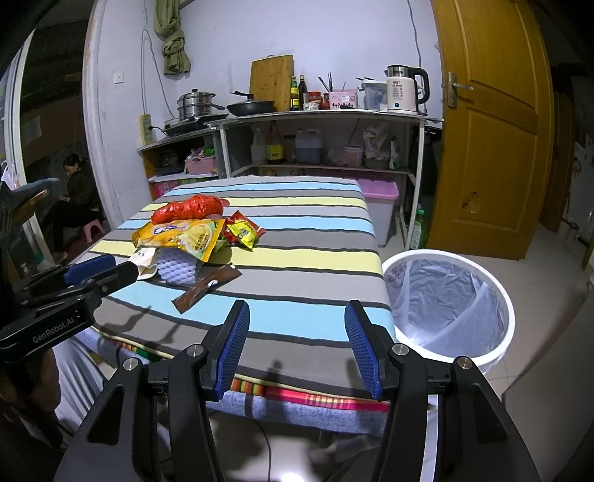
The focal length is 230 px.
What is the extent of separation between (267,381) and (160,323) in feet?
0.47

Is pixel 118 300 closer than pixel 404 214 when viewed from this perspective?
Yes

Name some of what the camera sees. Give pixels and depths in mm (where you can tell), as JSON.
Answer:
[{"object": "white bin", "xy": [509, 322]}, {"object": "sachet", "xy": [206, 287], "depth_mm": 255}, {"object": "clear bag", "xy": [441, 296]}]

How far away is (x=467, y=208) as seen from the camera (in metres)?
0.96

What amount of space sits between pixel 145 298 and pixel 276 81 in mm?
1474

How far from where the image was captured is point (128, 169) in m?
1.21

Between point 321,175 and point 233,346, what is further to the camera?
point 321,175

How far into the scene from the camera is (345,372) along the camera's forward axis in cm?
16.5

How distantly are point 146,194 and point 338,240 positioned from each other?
165.3 centimetres

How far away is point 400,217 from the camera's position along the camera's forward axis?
1.39 meters

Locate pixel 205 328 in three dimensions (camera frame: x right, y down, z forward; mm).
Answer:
(-91, 82, 211)

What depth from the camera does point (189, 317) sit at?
0.737ft

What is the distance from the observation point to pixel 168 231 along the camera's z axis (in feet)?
0.88

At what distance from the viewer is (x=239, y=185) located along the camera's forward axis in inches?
24.08

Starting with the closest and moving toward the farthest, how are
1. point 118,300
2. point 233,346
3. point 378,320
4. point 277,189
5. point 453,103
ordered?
1. point 233,346
2. point 378,320
3. point 118,300
4. point 277,189
5. point 453,103

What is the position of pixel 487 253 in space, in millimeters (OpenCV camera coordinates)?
(1170, 31, 1027)

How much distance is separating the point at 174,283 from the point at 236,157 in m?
1.19

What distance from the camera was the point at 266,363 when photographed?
178mm
